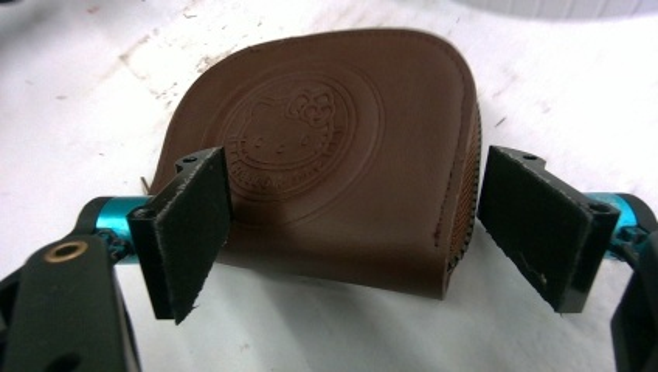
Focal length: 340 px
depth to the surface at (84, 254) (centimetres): 6.0
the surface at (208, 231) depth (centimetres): 8.1
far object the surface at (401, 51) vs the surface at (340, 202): surface at (401, 51)
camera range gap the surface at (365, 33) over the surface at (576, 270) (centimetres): 5.1
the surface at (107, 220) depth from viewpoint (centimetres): 7.3
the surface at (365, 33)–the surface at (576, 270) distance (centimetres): 9.4
